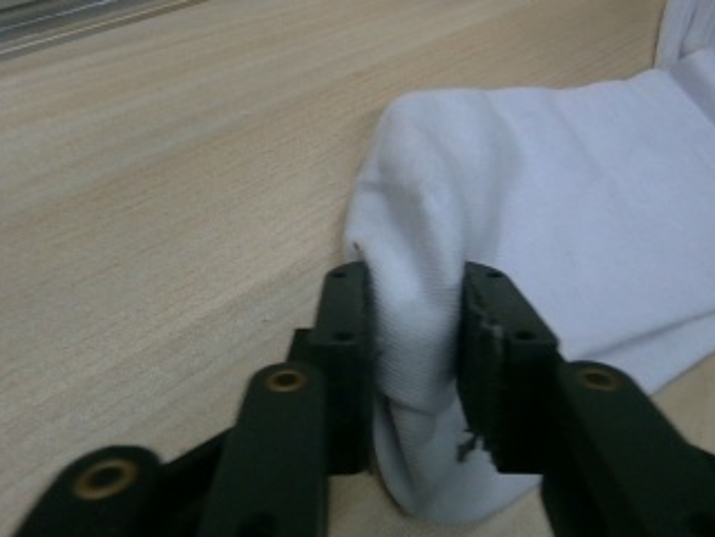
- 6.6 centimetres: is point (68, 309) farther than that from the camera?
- yep
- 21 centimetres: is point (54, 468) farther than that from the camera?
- nope
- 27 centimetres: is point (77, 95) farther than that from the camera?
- nope
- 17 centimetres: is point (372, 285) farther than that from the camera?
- nope
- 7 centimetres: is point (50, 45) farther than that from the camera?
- yep
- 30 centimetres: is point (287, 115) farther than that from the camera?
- nope
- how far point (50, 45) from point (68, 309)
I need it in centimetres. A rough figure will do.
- about 7 centimetres
